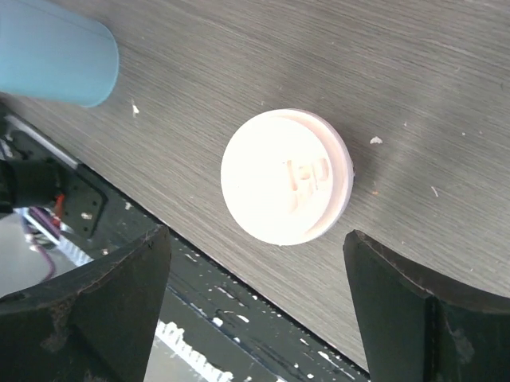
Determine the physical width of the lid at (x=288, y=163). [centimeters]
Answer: 8.9 centimeters.
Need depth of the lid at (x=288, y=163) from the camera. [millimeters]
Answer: 217 millimeters.
